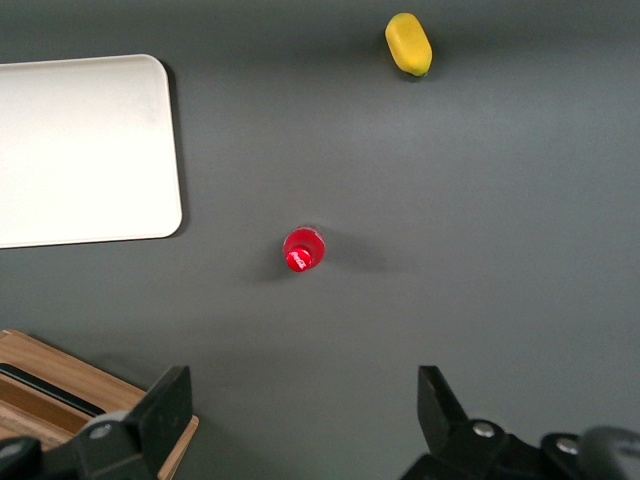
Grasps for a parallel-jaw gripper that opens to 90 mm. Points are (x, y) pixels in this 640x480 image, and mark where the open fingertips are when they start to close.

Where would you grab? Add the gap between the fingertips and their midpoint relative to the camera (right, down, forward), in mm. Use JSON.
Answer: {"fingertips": [[294, 283], [308, 226]], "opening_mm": 78, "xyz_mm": [-31, 19, 508]}

